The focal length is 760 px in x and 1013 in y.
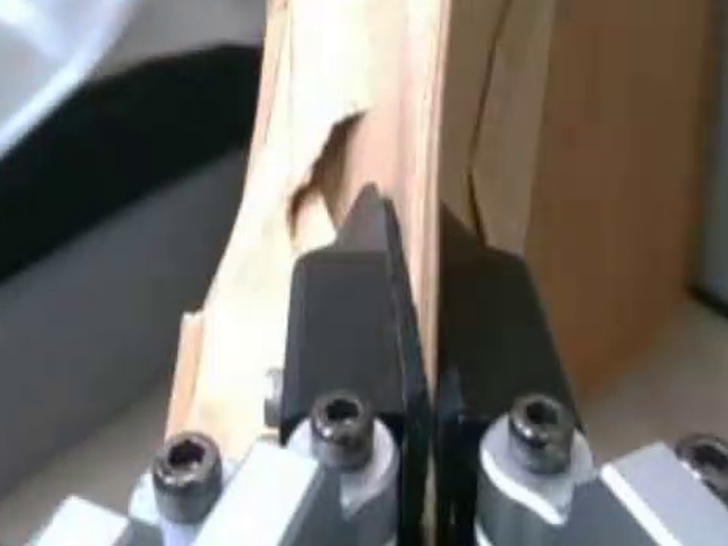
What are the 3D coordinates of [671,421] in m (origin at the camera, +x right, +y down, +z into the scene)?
(0.339, 0.123, 0.863)

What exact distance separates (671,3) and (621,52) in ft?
0.242

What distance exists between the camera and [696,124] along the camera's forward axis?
0.847m

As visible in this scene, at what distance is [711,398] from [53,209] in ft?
2.523

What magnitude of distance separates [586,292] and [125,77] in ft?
1.781

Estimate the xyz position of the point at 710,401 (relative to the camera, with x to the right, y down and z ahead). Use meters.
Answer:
(0.388, 0.108, 0.875)

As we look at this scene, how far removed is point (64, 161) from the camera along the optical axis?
842 mm

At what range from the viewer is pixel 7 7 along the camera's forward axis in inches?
28.70

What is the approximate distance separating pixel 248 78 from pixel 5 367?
392 mm

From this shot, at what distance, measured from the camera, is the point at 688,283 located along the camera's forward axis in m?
0.946

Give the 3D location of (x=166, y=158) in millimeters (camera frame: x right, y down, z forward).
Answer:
(-249, -107, 927)

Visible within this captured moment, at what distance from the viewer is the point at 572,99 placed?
705mm

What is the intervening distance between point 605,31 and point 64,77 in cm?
53.3

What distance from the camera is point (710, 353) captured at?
3.023 ft

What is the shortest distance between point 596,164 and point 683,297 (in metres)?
0.270

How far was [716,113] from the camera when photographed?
86.4cm

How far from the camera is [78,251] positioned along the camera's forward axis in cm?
88.5

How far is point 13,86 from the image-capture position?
0.743 metres
